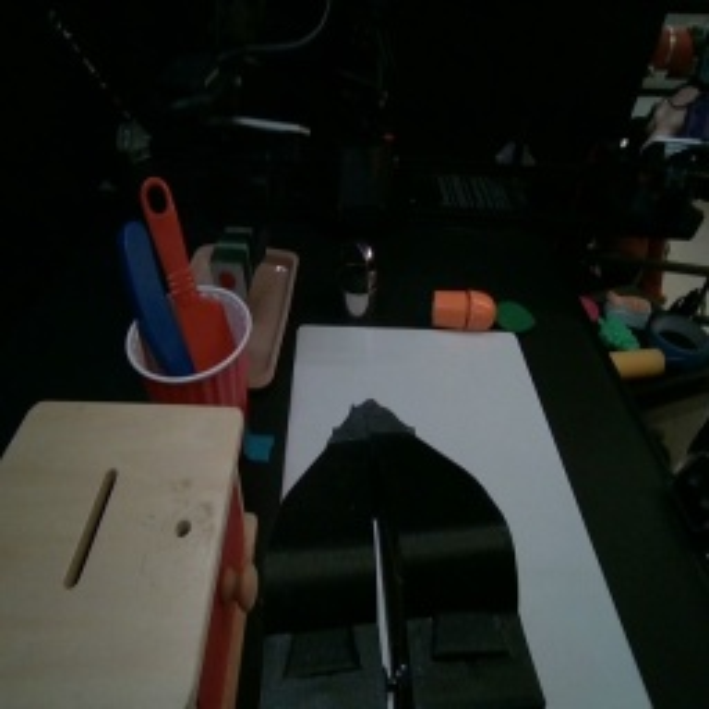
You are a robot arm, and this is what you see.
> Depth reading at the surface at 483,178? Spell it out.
eighty-one centimetres
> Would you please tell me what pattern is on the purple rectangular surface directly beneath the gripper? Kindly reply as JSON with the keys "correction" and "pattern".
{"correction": "The surface beneath the gripper is white, not purple.", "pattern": "plain, with no visible pattern"}
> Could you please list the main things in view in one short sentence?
I can see a box with a slot, a cup holding two long-handled utensils, a small tray, a flat board, some small toy-like pieces and a black gripper.
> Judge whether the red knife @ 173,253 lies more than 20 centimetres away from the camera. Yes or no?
yes
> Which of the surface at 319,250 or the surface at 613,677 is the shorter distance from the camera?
the surface at 613,677
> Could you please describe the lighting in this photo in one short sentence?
The photo is dimly lit, with much of the background lost in darkness.
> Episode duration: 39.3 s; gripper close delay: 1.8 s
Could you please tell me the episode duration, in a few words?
It is 39.3 s.
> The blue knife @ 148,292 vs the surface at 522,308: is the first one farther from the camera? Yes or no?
no
